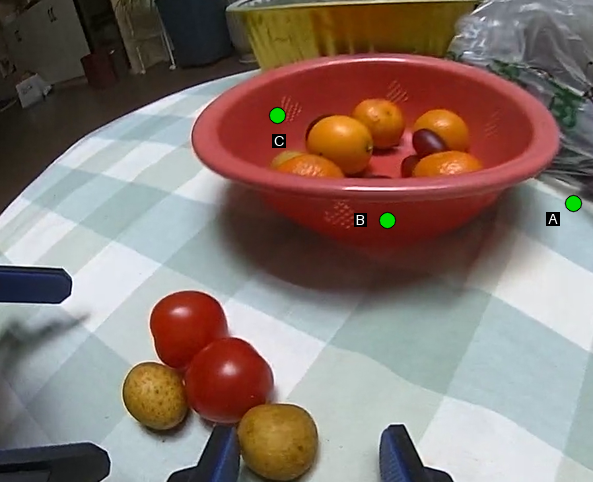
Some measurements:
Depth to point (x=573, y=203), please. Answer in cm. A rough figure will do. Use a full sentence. The z-distance from the camera to point (x=573, y=203) is 21 cm.
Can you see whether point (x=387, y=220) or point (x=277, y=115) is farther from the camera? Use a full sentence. Of the pair point (x=387, y=220) and point (x=277, y=115), the one farther out is point (x=277, y=115).
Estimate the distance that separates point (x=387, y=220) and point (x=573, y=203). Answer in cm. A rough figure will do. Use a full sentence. As the crow flies, point (x=387, y=220) to point (x=573, y=203) is 14 cm.
